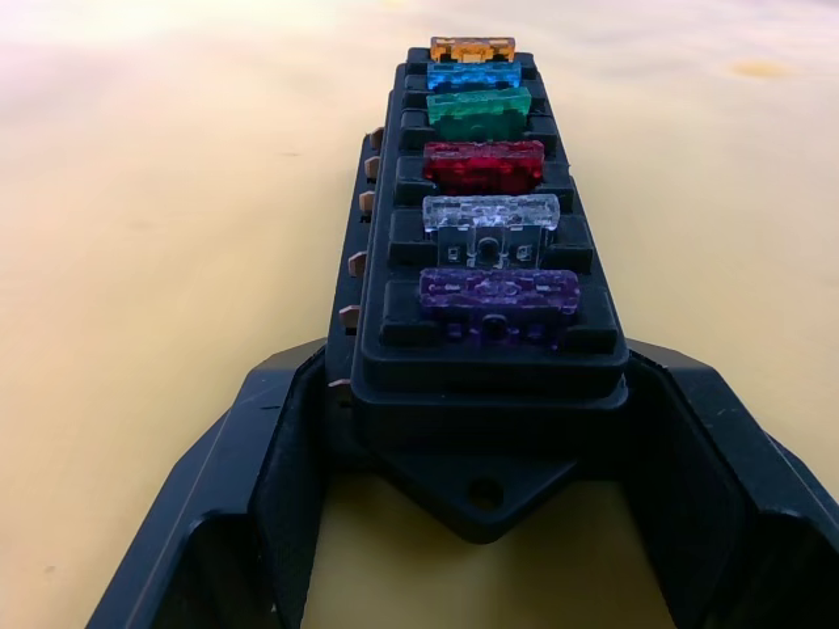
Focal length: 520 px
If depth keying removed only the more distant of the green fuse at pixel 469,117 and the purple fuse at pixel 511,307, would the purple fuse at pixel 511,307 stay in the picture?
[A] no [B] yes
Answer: [B] yes
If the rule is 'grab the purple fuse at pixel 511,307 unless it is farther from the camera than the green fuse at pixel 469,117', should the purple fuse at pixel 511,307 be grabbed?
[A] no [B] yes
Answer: [B] yes
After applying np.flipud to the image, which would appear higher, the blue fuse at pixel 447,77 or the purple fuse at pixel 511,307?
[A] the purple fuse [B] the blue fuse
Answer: [A] the purple fuse
